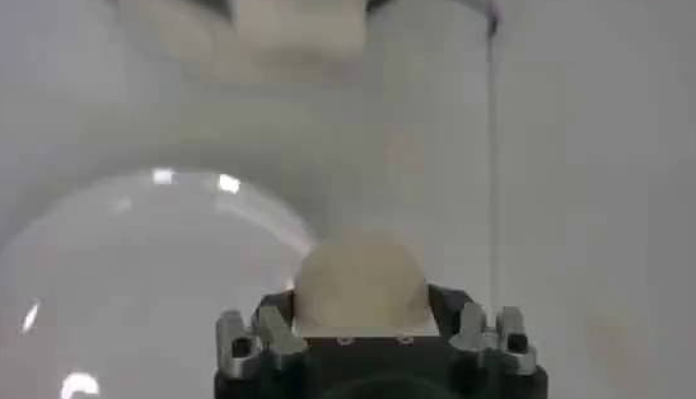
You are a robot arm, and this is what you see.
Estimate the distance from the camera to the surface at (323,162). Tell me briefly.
Around 44.2 cm.
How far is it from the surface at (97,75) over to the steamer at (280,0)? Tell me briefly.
Estimated: 23.7 cm.
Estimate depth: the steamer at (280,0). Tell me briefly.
Somewhere near 23.1 cm.
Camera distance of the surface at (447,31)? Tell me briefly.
Its depth is about 51.8 cm.
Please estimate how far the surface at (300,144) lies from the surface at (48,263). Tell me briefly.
About 24.6 cm, straight-line.
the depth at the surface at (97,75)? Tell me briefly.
Its depth is about 37.2 cm.
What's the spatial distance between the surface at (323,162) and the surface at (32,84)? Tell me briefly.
Around 27.0 cm.
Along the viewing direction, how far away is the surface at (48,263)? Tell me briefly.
Depth: 33.3 cm.
